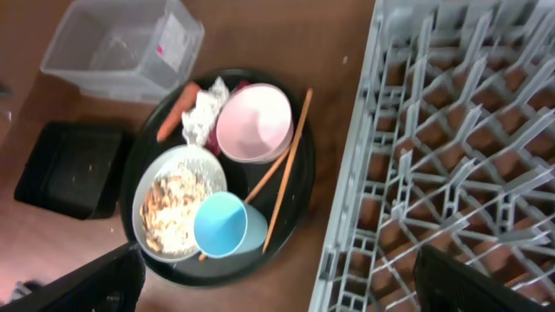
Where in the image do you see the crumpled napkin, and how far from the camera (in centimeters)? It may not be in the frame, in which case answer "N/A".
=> [202, 113], 49.7 centimeters
